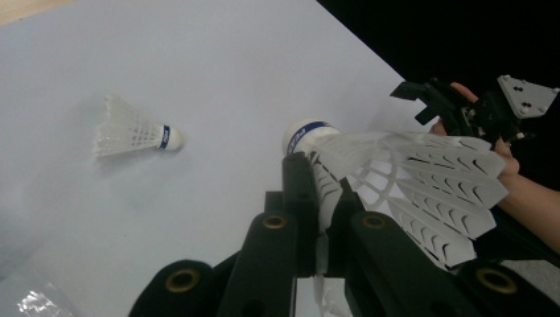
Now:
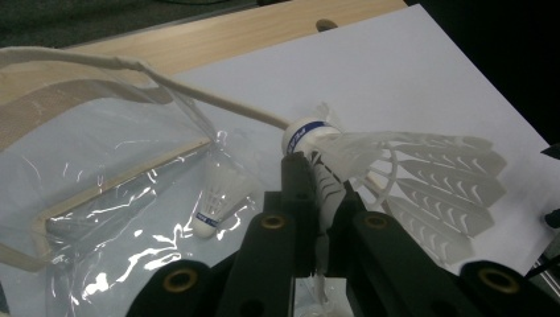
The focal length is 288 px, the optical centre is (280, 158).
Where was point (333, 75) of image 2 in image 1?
[138, 48]
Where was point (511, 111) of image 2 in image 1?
[368, 52]
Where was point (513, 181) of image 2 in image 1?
[378, 129]
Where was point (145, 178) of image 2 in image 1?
out of view
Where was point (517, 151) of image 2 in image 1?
[378, 95]
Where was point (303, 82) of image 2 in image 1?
[89, 66]
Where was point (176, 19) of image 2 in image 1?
out of view
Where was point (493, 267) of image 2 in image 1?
on the gripper
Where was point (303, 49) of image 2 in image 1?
[82, 18]
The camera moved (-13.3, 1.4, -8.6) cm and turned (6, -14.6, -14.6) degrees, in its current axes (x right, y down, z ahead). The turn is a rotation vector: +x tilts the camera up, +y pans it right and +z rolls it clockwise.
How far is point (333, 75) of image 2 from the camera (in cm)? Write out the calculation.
Match in image 1: (138, 48)
Lens distortion: small
With the camera's turn undone = (138, 48) rotated by (-6, 14.6, 14.6) degrees = (248, 68)
Parallax in x = 248 - 333 = -85 px
Pixels from centre = 248 - 280 = -32 px
Depth = (focal length * move right - pixels from centre * move ahead) / parallax = (288 * (-13.3) - (-32) * (-8.6)) / (-85) = (-3830.4 - 275.2) / (-85) = -4105.6 / (-85) = 48.3 cm
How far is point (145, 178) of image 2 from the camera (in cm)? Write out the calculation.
Match in image 1: out of view, so can't triangulate
Depth by eye ~ 33.0 cm
